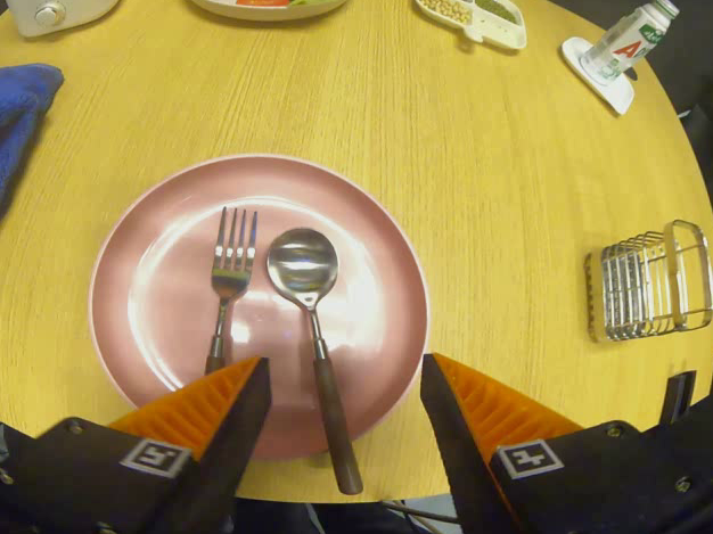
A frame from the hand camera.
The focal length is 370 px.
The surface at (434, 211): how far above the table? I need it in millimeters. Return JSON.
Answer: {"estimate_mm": 0}
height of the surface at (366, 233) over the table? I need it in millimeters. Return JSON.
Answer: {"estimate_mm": 19}
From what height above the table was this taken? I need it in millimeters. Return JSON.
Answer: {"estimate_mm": 241}
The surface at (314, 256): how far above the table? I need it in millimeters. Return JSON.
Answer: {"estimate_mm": 20}
